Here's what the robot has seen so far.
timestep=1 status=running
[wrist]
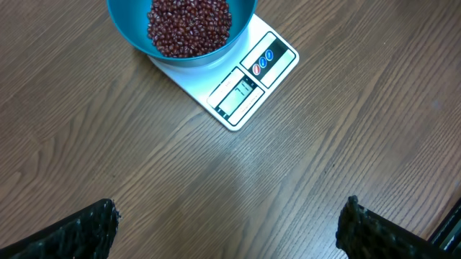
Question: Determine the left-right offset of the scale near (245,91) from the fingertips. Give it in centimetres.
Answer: 1.9 cm to the right

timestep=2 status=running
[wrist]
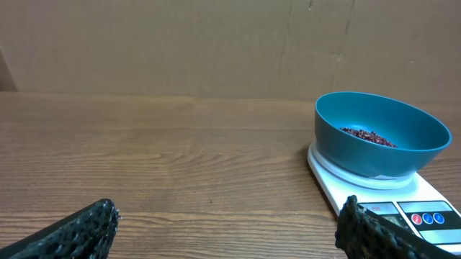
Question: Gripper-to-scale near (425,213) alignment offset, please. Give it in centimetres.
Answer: 23.9 cm to the right and 14.5 cm down

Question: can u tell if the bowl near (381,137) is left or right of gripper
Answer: Right

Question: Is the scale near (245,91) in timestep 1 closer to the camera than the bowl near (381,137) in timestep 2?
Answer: Yes

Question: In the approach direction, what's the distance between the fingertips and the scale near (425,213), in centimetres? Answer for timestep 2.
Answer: 14.1 cm

